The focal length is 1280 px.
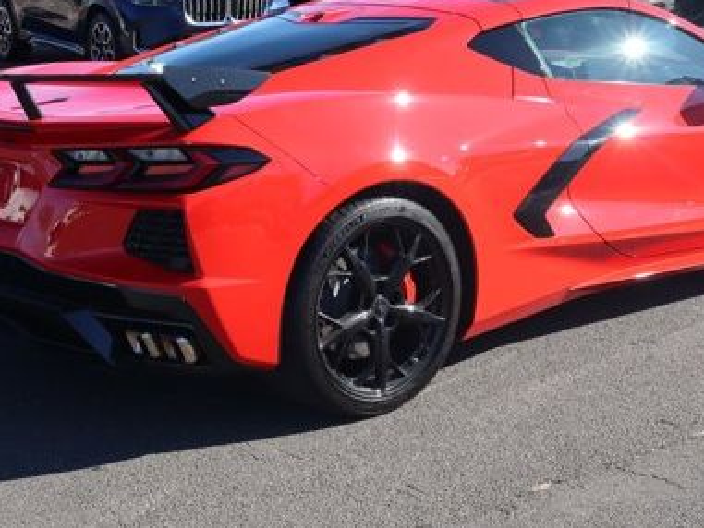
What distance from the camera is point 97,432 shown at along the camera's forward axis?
4258 mm

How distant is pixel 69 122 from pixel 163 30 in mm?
8074

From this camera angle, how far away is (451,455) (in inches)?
157

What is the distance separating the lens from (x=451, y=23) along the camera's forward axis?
480 centimetres

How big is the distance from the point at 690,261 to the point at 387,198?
1643 mm

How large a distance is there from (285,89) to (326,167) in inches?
16.0

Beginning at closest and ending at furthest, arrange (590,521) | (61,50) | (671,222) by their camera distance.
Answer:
(590,521), (671,222), (61,50)

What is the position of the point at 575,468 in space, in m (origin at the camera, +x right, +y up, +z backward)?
(0.67, -0.61, -3.85)

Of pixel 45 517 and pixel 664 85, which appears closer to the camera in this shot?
pixel 45 517

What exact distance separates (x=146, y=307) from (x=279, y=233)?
46 cm

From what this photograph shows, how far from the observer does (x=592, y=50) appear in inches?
201

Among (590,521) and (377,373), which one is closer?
(590,521)

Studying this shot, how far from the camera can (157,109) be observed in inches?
165

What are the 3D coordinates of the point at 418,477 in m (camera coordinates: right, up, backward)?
(0.20, -0.63, -3.84)

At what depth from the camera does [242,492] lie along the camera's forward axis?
3.79 metres

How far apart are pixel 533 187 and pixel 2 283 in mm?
1878

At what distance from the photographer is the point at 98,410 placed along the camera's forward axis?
14.6 feet

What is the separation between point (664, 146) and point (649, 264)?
476 mm

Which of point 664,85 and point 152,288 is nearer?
point 152,288

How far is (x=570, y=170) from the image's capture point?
4.75 m

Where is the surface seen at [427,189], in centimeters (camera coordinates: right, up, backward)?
(26, 25, -433)

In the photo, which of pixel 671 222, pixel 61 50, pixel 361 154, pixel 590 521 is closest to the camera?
pixel 590 521

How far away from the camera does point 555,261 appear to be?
4739 millimetres
